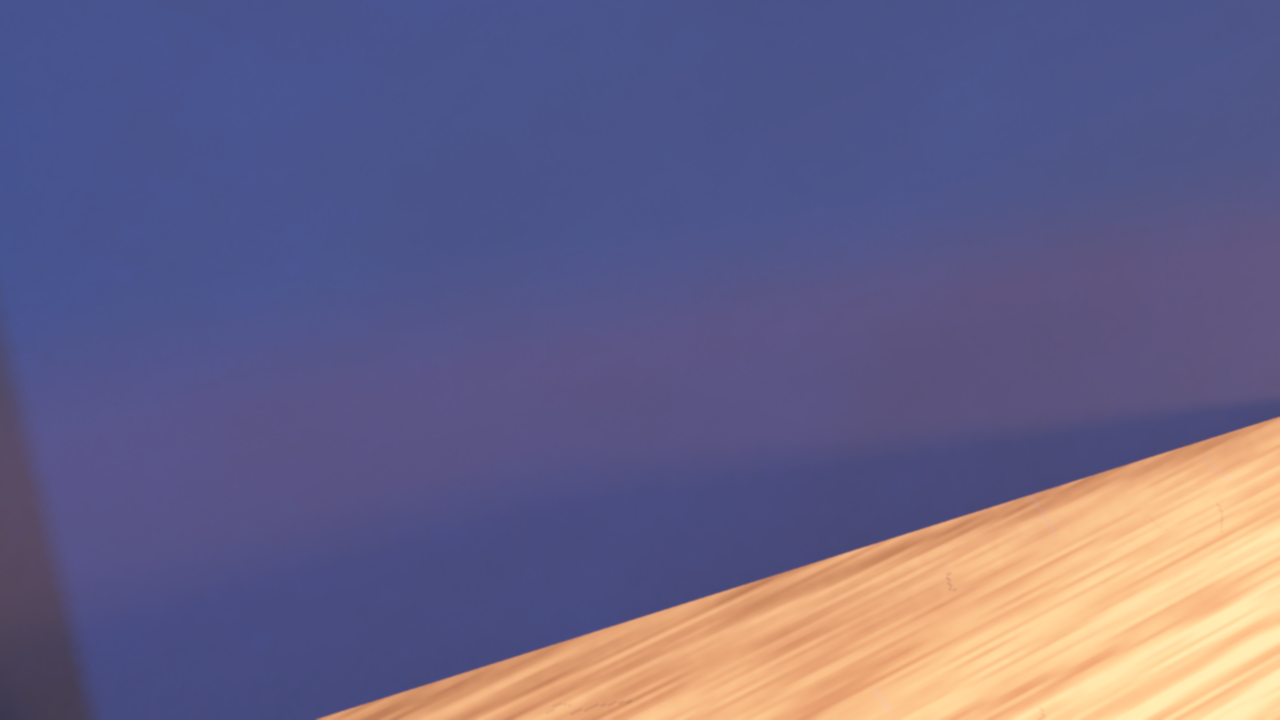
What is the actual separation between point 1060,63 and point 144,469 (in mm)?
179

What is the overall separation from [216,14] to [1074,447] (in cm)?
23.8

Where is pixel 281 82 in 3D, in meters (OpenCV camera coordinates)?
(-0.054, -0.042, 0.327)

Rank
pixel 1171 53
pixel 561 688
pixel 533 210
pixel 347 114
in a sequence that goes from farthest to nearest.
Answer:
pixel 561 688 → pixel 1171 53 → pixel 533 210 → pixel 347 114

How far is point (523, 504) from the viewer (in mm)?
414

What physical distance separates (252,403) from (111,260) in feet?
0.140

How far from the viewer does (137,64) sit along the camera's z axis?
314 mm

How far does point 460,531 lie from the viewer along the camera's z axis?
16.20 inches

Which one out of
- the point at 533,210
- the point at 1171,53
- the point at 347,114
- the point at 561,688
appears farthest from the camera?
the point at 561,688

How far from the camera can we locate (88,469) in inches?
14.27

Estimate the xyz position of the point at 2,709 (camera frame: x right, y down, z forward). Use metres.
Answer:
(-0.116, 0.064, 0.393)

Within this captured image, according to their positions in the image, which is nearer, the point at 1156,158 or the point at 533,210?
the point at 533,210

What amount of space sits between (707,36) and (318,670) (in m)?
0.152

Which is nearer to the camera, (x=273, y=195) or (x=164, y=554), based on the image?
(x=273, y=195)

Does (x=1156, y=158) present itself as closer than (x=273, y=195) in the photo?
No

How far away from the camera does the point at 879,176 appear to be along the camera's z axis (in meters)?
0.394

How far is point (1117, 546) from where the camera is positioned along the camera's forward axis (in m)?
0.472

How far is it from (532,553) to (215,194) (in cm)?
11.9

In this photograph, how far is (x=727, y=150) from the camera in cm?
37.4

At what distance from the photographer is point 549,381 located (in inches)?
15.52

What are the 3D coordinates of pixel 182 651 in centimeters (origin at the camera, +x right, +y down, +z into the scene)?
(-8.6, 5.5, 40.2)

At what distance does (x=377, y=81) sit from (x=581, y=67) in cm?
3.5

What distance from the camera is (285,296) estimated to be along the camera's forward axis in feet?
1.165
